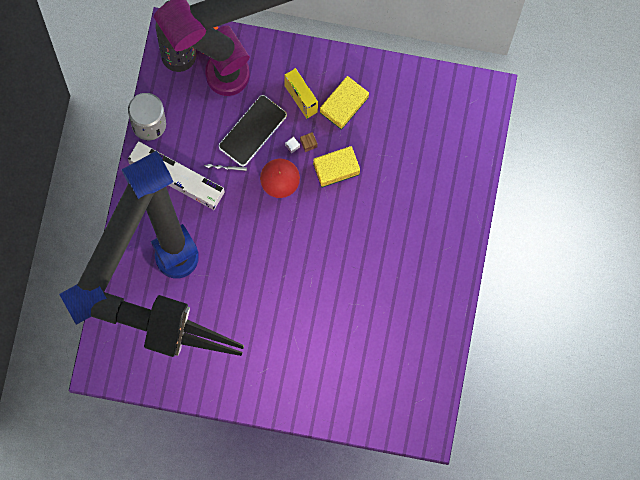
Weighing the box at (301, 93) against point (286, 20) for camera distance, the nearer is the box at (301, 93).
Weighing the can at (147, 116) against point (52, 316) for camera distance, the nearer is the can at (147, 116).
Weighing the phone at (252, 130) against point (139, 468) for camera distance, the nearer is the phone at (252, 130).
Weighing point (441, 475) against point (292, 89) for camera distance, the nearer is point (292, 89).
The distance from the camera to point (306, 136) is 14.1 ft.
